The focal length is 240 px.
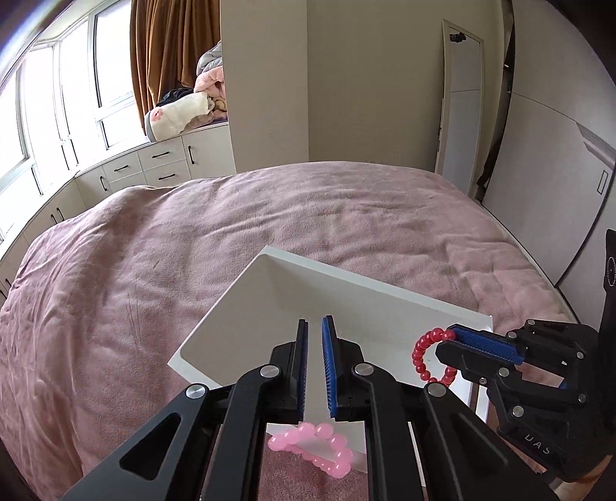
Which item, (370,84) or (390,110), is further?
(390,110)

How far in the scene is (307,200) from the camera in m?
0.509

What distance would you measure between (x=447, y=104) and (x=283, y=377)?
1.580 m

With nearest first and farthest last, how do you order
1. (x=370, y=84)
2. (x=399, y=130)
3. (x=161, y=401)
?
(x=161, y=401), (x=370, y=84), (x=399, y=130)

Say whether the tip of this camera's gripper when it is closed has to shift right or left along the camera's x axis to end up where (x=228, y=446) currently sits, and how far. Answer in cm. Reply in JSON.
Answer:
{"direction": "left", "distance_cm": 2.2}

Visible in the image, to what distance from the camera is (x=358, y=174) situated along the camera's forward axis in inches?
24.29

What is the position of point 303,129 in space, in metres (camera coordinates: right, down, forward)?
(-0.035, -0.661, 1.008)

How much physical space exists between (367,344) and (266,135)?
1056 millimetres

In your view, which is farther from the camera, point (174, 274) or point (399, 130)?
point (399, 130)

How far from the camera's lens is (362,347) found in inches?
11.50

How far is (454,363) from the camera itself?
0.396ft

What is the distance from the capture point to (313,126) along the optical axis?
3.482 feet

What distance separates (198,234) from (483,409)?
529 mm

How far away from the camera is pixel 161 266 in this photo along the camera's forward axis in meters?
0.371

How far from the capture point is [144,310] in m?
0.302

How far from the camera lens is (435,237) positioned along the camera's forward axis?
1.413 feet

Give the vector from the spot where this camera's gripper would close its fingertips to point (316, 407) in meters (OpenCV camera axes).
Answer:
(0.007, 0.128, 0.109)

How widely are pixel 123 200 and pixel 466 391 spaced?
2.642ft

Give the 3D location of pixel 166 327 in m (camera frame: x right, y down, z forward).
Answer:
(-0.213, 0.091, 0.294)

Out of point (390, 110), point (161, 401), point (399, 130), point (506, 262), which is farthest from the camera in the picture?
point (399, 130)

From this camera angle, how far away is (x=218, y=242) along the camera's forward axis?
1.406ft

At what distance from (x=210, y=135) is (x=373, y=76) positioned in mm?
995

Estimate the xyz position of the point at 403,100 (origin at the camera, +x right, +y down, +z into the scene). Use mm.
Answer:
(514, -919, 1003)

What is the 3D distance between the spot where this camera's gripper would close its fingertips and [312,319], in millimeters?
202

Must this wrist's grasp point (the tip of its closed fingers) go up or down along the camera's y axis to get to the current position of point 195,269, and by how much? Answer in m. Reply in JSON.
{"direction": "up", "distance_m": 0.029}

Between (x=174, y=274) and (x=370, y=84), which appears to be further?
(x=370, y=84)

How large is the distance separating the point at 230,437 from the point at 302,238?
0.396m
